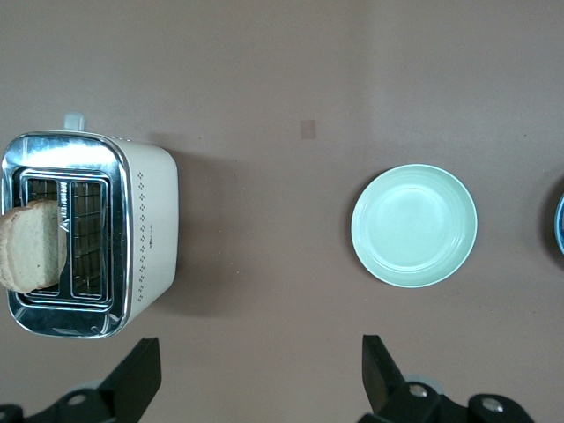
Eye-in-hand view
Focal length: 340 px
[request] What is the direct line distance between the pale mint-green plate located at column 414, row 226 and the cream toaster located at column 145, row 229?
[reply] 0.406 meters
[request] Quick check: how far is the spot at column 204, row 39 from the spot at column 457, row 48?
[reply] 0.398 meters
[request] From where this photo was taken, how far away is the cream toaster located at column 145, row 229?
[reply] 0.433 meters
[request] Where along the depth axis is the spot at column 204, row 39, counting from the camera?
[reply] 0.537 meters
